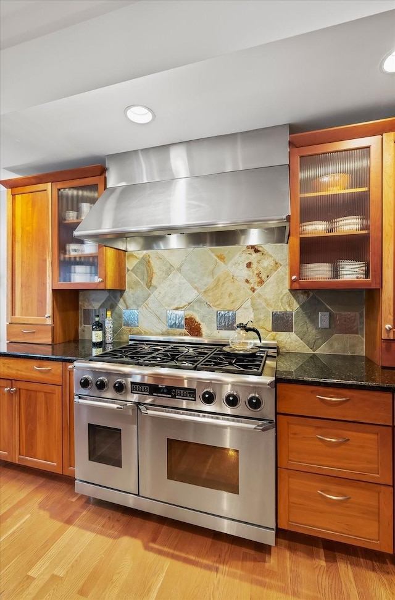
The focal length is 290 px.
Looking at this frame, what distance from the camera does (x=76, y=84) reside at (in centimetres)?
152

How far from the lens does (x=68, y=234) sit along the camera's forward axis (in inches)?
95.3

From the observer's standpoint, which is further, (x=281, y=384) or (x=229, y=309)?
(x=229, y=309)

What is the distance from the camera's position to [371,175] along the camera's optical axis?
1703 mm

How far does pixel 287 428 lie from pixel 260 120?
70.8 inches

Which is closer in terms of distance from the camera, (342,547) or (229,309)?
(342,547)

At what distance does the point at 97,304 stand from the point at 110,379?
1.12 m

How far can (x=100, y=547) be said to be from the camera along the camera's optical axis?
5.19ft

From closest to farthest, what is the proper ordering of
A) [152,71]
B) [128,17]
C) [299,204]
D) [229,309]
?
[128,17], [152,71], [299,204], [229,309]

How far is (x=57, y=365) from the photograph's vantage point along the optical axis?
6.58 ft

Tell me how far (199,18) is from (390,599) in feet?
8.54

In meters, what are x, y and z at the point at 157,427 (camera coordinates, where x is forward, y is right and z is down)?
(1.68, -0.23, 0.73)

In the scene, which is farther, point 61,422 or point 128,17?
point 61,422

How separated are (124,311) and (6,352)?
0.93 meters

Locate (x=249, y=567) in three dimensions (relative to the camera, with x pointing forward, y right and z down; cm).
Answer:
(146, 26, 134)

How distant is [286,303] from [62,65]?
1921mm

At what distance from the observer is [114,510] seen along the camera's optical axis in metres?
1.87

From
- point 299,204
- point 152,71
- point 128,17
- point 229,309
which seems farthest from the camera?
point 229,309

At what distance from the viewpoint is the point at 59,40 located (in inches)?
51.5

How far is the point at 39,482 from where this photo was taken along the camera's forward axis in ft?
7.03

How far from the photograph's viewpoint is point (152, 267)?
252 cm

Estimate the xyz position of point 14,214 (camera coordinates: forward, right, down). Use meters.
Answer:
(2.52, -1.59, -0.74)

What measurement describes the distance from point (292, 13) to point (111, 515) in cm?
271
